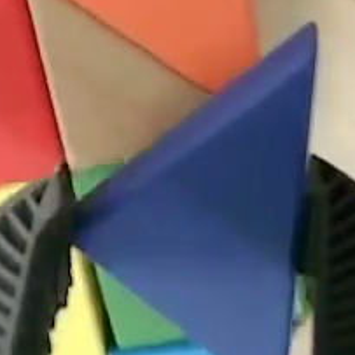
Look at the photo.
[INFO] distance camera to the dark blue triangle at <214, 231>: 0.120 meters
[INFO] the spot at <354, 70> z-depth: 0.134 meters
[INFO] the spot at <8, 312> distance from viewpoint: 0.097 meters
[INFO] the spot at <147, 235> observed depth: 0.121 meters
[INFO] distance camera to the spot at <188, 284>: 0.126 meters
